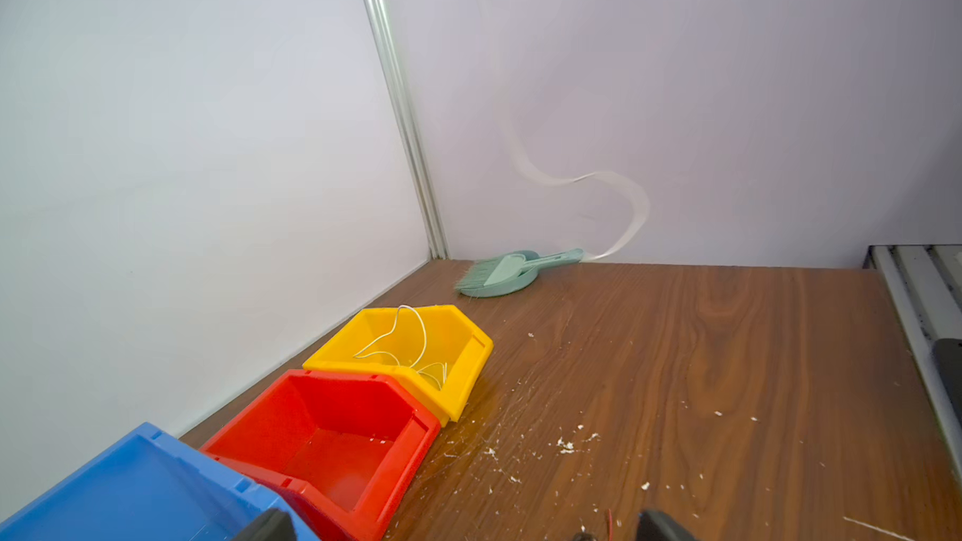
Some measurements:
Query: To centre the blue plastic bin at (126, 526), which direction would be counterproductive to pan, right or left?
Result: Right.
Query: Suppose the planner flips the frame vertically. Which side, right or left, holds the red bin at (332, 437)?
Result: Left.
